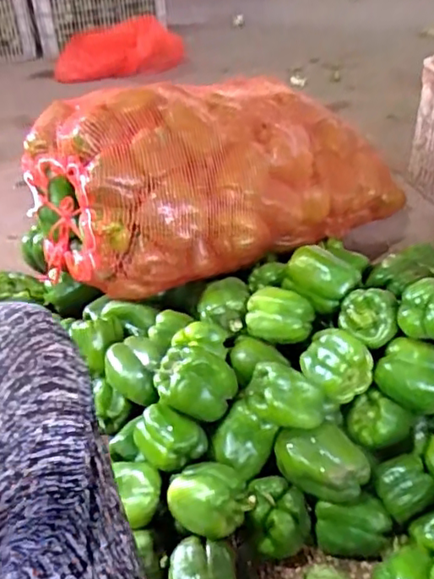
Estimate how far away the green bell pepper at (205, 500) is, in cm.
72.1
